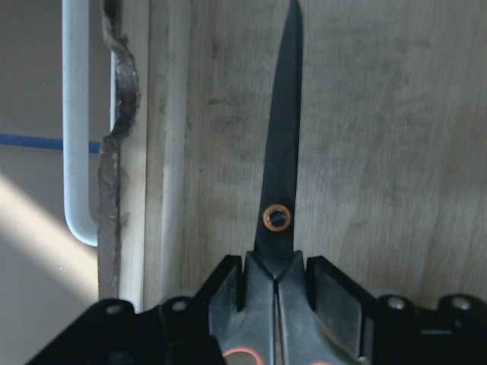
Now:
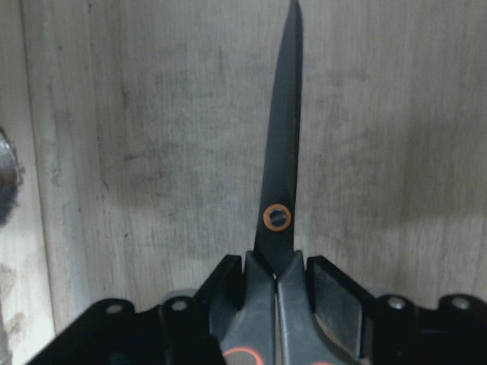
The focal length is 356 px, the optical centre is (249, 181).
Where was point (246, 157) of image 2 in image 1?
[314, 110]
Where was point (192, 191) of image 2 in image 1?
[263, 136]
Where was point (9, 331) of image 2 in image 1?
[122, 224]
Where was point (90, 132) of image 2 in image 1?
[183, 76]
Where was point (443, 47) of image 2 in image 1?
out of view
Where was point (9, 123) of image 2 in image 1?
[137, 54]
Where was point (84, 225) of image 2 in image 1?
[173, 153]
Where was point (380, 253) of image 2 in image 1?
[422, 205]
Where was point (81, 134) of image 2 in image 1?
[179, 75]
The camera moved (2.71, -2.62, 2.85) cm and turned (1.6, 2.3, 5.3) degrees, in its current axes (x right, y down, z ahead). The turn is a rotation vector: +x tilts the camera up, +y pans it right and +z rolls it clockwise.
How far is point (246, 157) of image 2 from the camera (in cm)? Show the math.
Match in image 1: (314, 110)
Lens distortion: small
Corrected for the turn = (314, 110) rotated by (-1.6, -2.3, -5.3) degrees = (293, 116)
Disparity in x = 293 − 246 = 47 px
Pixels from centre = 293 − 249 = 44 px
Depth = (focal length × move right − pixels from centre × move ahead) ÷ disparity = (356 × 2.71 − 44 × 2.85) ÷ 47 = (964.76 − 125.4) ÷ 47 = 839.36 ÷ 47 = 17.9 cm
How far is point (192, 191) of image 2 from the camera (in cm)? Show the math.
Match in image 1: (263, 136)
Lens distortion: small
Corrected for the turn = (263, 136) rotated by (-1.6, -2.3, -5.3) degrees = (245, 146)
Disparity in x = 245 − 192 = 53 px
Pixels from centre = 245 − 249 = -4 px
Depth = (focal length × move right − pixels from centre × move ahead) ÷ disparity = (356 × 2.71 − (-4) × 2.85) ÷ 53 = (964.76 − (-11.4)) ÷ 53 = 976.16 ÷ 53 = 18.4 cm
